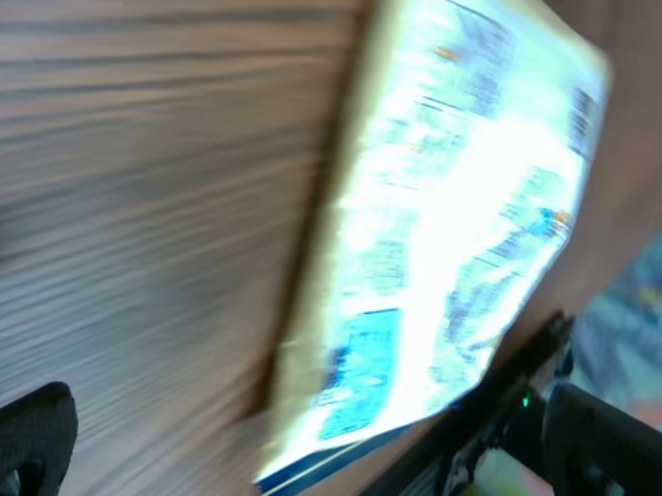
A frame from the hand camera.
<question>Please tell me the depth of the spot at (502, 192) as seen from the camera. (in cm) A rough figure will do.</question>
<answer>About 19 centimeters from the camera.</answer>
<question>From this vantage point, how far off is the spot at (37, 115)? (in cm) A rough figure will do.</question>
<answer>Depth: 10 centimeters.</answer>
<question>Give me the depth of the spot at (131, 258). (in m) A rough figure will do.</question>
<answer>Depth: 0.13 meters.</answer>
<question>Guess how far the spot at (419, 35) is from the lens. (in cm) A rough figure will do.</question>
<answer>Roughly 14 centimeters.</answer>
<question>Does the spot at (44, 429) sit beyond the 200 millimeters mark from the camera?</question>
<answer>No.</answer>
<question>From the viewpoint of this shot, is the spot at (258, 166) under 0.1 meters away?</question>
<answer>No.</answer>
